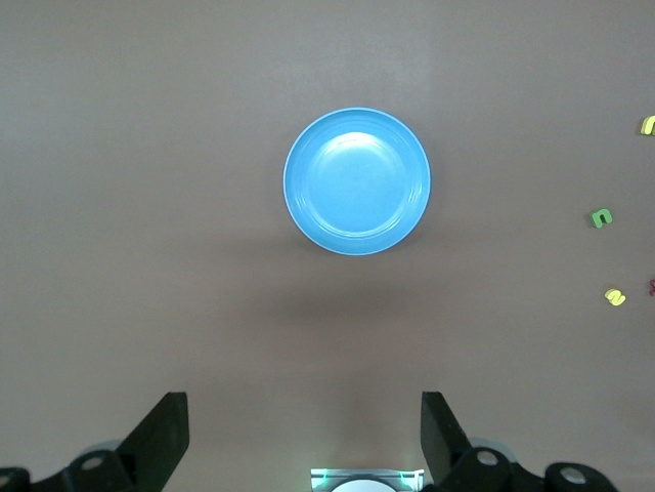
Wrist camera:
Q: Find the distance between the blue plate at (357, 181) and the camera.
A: 55.0 centimetres
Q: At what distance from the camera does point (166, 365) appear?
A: 64.0 centimetres
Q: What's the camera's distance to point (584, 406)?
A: 63.1 centimetres
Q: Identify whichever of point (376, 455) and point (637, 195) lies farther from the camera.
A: point (376, 455)
